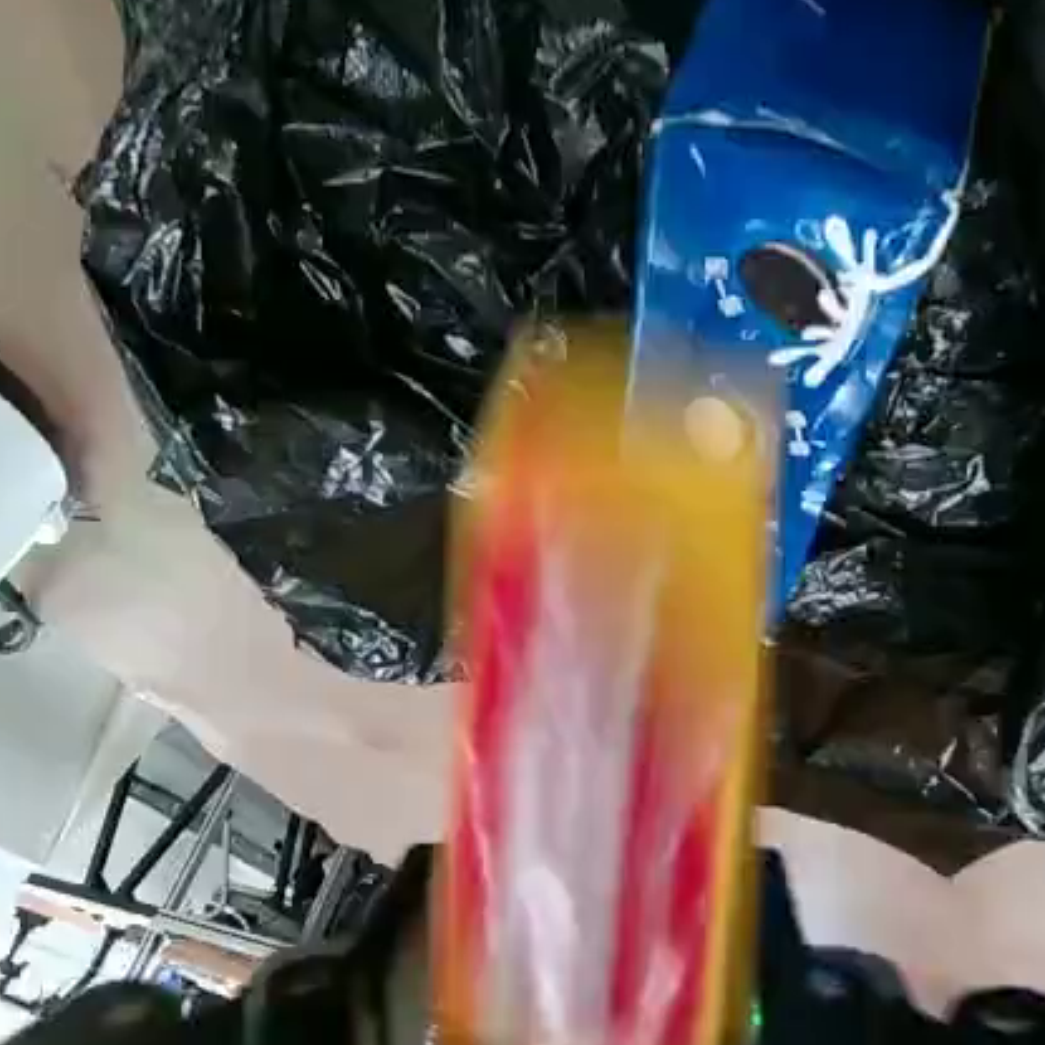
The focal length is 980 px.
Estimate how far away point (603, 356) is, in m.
0.277
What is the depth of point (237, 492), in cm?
29.2
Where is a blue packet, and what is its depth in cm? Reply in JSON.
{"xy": [809, 152], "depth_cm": 16.5}
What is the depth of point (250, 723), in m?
0.771
